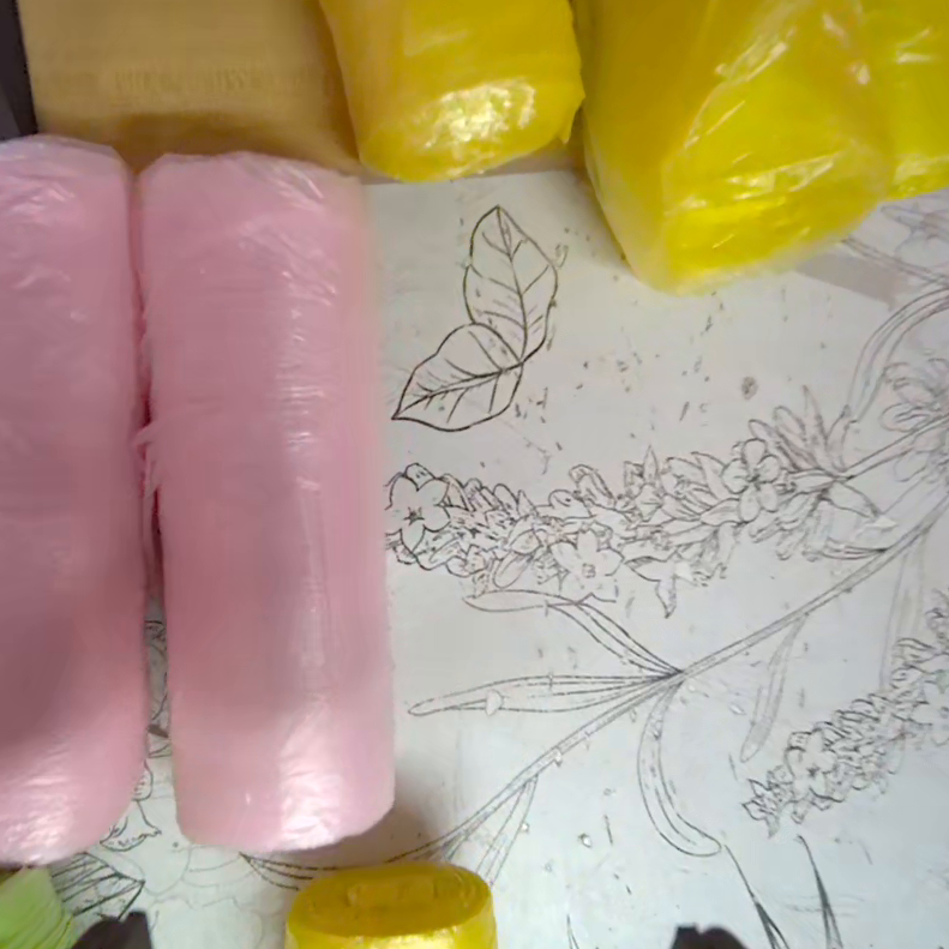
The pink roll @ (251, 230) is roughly 4.9 centimetres across.
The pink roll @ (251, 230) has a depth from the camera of 17.0 centimetres.
